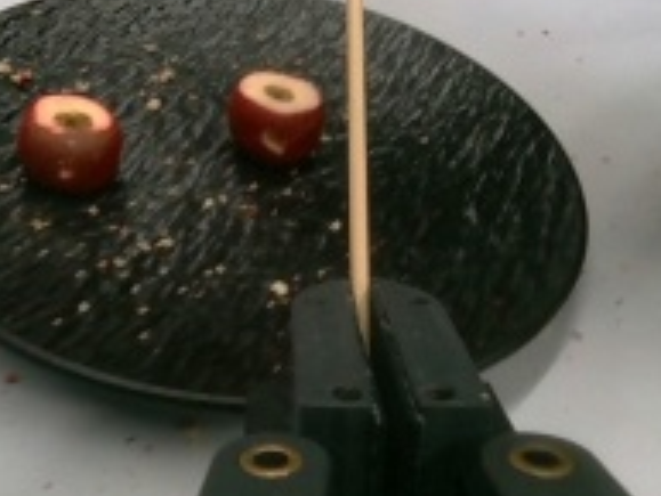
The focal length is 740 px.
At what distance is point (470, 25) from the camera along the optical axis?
0.373 meters

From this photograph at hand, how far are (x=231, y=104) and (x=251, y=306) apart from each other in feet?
0.249

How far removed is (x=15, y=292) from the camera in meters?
0.168

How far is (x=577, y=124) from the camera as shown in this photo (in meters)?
0.316

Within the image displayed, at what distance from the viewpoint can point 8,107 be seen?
0.753 ft

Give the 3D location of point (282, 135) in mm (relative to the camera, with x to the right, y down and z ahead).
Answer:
(-15, -35, 231)

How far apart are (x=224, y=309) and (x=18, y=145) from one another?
0.078 metres

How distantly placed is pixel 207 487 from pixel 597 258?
20.9cm

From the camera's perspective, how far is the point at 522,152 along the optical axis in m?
0.254

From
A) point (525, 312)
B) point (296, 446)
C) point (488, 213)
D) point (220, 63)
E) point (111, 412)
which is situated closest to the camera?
point (296, 446)

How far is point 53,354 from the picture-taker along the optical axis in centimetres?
15.2

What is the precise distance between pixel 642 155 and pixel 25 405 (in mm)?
250

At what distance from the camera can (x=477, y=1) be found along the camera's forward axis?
0.396 metres

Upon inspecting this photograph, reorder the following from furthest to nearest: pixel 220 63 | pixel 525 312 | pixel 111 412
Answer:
pixel 220 63
pixel 525 312
pixel 111 412

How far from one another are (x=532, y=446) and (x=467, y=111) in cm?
21.4

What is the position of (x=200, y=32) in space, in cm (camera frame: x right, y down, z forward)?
(-5.0, -8.2, 28.7)

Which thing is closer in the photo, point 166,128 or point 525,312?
point 525,312

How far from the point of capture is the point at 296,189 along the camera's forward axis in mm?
235

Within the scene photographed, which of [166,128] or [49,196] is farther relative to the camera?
[166,128]

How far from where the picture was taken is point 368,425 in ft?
0.253

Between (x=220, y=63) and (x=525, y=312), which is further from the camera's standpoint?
(x=220, y=63)

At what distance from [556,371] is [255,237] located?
92mm

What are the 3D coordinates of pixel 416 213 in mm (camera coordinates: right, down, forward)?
(26, -10, 232)
